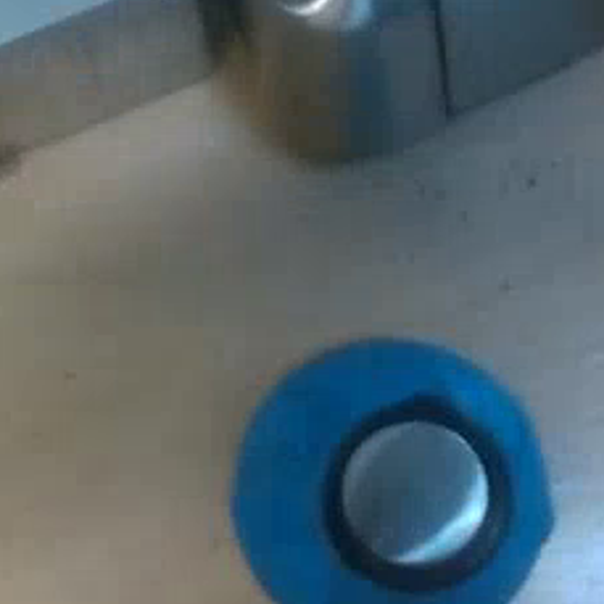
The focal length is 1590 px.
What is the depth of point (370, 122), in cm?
24.2
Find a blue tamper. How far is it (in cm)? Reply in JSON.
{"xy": [394, 497], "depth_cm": 19.4}
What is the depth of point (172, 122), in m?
0.272
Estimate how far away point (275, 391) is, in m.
0.256
